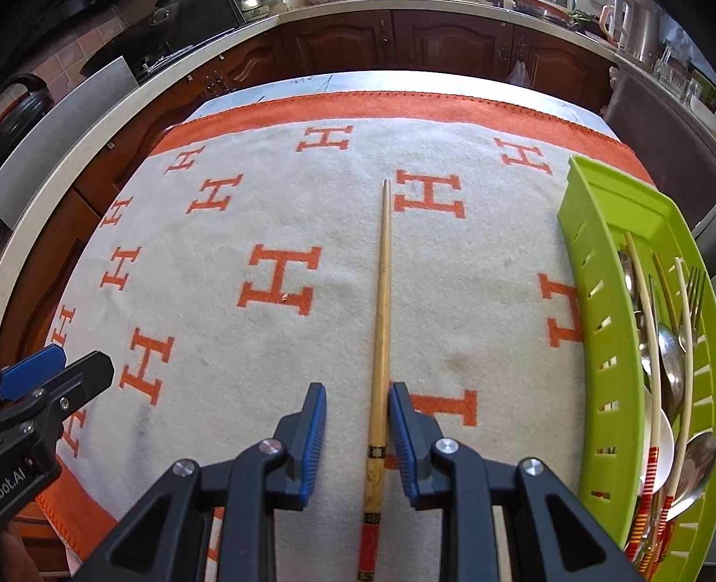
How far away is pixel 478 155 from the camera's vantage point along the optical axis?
0.204 metres

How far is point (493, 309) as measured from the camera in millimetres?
140

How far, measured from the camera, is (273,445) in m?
0.073

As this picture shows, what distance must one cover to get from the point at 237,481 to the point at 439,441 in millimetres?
59

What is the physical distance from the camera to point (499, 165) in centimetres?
19.7

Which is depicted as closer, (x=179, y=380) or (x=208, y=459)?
(x=208, y=459)

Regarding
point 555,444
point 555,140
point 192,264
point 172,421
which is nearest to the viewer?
point 555,444

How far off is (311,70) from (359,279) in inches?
39.01

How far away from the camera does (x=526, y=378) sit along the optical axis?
0.396ft

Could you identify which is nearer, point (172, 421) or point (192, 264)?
point (172, 421)

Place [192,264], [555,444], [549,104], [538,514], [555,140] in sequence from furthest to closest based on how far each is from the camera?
[549,104] > [555,140] > [192,264] > [555,444] > [538,514]

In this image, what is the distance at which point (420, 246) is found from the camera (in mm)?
164

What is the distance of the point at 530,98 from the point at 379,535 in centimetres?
47.1

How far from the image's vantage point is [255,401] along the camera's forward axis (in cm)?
13.1

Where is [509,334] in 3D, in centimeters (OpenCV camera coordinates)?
(7.7, 2.1, 13.3)

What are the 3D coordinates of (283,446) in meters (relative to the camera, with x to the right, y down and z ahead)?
(-0.022, 0.044, 0.073)

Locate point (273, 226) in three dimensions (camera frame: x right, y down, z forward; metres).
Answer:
(-0.057, -0.044, 0.187)

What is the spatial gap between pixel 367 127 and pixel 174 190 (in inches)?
7.80

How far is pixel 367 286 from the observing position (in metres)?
0.155

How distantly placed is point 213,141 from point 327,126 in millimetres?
143

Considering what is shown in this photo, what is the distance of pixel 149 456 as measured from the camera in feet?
0.389

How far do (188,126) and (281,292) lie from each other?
368mm

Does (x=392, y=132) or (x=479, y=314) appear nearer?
(x=479, y=314)
